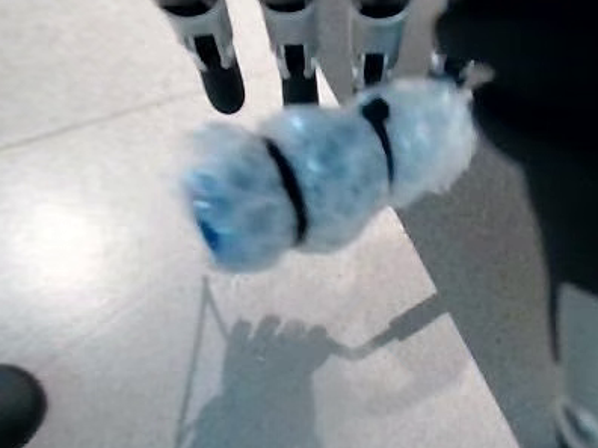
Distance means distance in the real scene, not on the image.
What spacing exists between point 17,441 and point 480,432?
42.1cm

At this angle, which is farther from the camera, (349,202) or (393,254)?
(393,254)

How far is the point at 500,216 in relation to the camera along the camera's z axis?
56.2 centimetres

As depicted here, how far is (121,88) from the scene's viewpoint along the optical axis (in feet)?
1.634

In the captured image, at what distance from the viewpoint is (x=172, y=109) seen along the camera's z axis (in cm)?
50.4

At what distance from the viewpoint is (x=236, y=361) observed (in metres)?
0.431

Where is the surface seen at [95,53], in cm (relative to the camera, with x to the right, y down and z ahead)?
(-19.4, -16.3, 50.4)

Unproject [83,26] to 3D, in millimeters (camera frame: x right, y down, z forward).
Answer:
(-207, -190, 510)

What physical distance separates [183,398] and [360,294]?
0.197 metres

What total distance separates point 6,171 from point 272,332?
10.62 inches

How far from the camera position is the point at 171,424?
40.2 cm

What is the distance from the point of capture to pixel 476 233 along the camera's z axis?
1.790 ft

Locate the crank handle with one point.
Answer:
(322, 174)

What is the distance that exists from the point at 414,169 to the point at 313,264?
328mm

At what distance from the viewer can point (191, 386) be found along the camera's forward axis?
1.363 ft

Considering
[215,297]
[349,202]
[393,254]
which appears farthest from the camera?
[393,254]

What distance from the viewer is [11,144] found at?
0.456m

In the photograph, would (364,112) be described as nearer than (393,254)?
Yes
